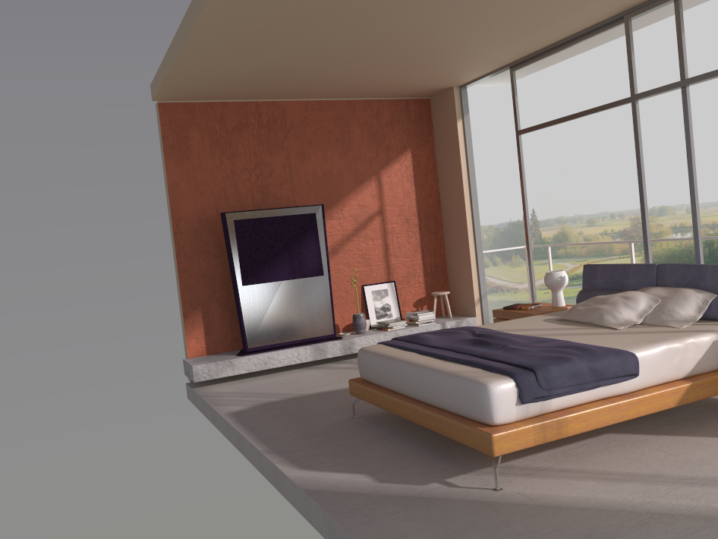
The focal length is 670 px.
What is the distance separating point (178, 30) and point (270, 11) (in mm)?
1087

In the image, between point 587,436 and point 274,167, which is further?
point 274,167

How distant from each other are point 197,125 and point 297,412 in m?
3.67

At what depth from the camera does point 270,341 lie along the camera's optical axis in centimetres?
749

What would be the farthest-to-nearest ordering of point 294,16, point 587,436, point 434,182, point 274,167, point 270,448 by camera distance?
point 434,182
point 274,167
point 294,16
point 270,448
point 587,436

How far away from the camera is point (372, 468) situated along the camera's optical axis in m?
4.17

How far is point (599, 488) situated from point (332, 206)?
5411 mm

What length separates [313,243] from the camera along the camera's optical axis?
776cm

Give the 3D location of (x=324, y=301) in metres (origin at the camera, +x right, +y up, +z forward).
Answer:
(-0.40, -0.36, 7.77)

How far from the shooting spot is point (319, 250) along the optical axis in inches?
306

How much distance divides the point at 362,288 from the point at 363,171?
1473mm

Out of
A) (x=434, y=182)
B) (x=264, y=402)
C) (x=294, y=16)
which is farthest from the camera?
(x=434, y=182)

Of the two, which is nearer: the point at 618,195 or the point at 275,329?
the point at 275,329

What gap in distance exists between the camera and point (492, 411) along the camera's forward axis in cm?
369

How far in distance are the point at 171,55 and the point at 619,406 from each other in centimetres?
472

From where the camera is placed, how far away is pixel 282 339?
7.54m

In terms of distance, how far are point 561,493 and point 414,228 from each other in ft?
18.3

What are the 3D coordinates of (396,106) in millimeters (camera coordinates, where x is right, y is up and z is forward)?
(484, 2099, 8666)

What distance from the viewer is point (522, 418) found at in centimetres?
376

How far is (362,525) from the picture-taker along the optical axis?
336cm

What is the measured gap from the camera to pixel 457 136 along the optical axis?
27.5 feet

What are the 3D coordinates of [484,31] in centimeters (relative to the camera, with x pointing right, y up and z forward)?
(114, 216, 608)
